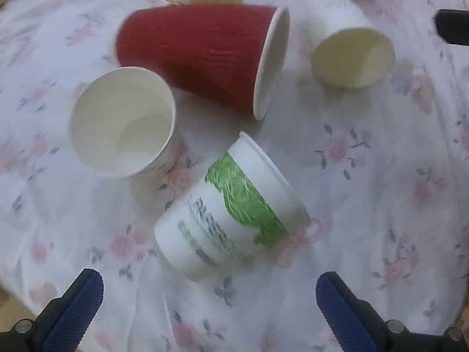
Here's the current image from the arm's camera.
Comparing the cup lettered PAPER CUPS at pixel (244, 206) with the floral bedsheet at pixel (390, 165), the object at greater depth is the floral bedsheet.
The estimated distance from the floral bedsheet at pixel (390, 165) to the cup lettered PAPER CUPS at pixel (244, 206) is 152 millimetres.
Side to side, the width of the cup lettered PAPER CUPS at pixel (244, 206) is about 54 millimetres.
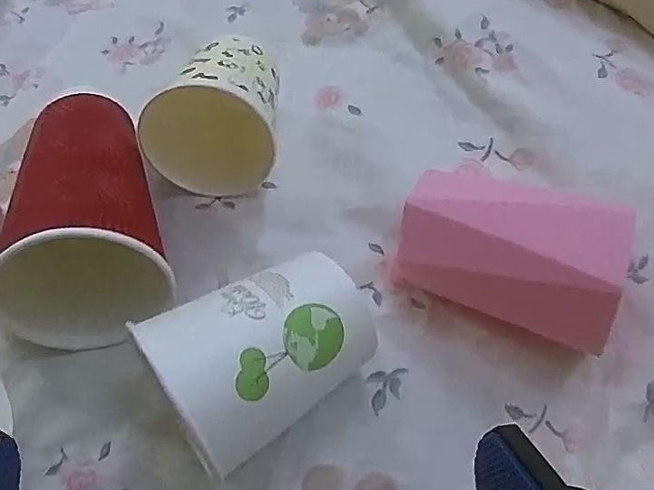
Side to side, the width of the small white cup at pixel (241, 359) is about 56 millimetres.
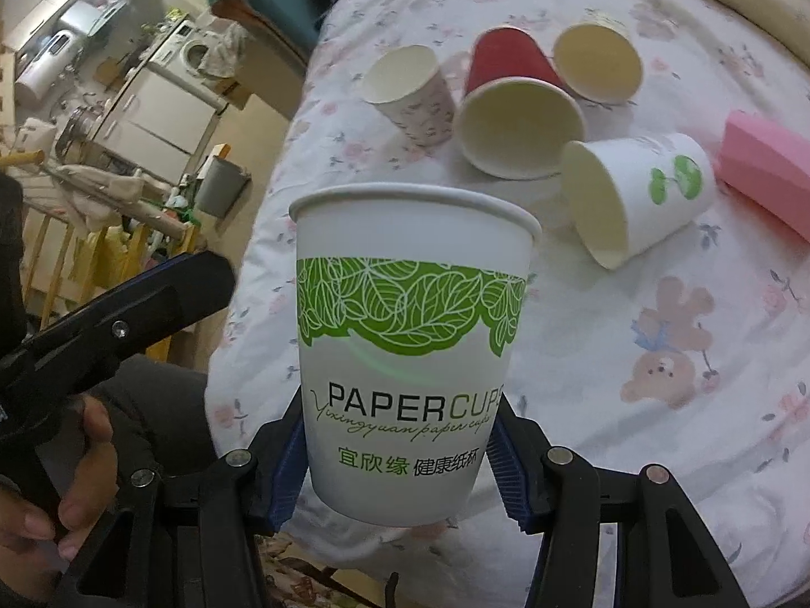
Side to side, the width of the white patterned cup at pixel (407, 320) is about 53 millimetres.
